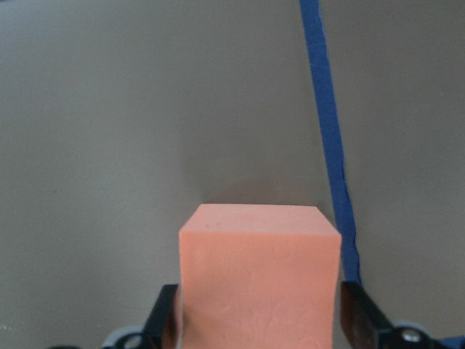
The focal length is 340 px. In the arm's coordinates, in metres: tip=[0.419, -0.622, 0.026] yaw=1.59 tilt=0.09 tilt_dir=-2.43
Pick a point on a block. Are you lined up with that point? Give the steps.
Block: pixel (260, 263)
Spot straight below the gripper: (259, 297)
Error right in the picture ≈ 0.000 m
Error up in the picture ≈ 0.026 m
Picture right, in the arm's axes = (cos(yaw), sin(yaw)) = (cos(1.59), sin(1.59)) = (-0.019, 1.000)
Picture up, in the arm's axes = (-sin(yaw), cos(yaw)) = (-1.000, -0.019)
Move = error right × picture right + error up × picture up = 0.000 × (-0.019, 1.000) + 0.026 × (-1.000, -0.019) = (-0.026, 0.000) m
Goal = tip + move = (0.419, -0.622) + (-0.026, 0.000) = (0.393, -0.622) m
Distance to move = √((-0.026)² + 0.000²) = 0.026 m
Lined up (within 0.02 m)? 0.026 ≥ 0.02, so no
